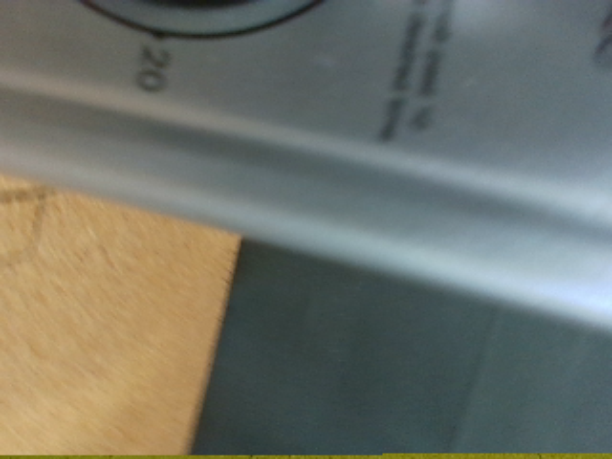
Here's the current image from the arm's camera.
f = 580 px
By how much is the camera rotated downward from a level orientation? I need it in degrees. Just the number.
14

